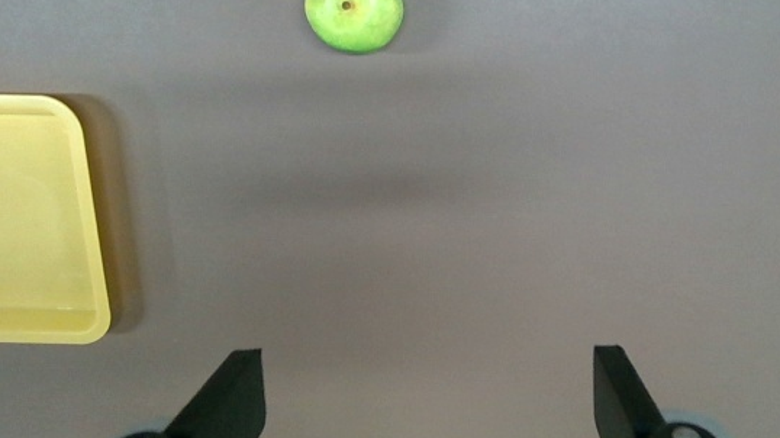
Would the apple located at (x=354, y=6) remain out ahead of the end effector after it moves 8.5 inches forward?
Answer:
yes
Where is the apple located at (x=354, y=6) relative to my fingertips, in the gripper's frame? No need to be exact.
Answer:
3 inches to the left, then 6 inches up, then 12 inches forward
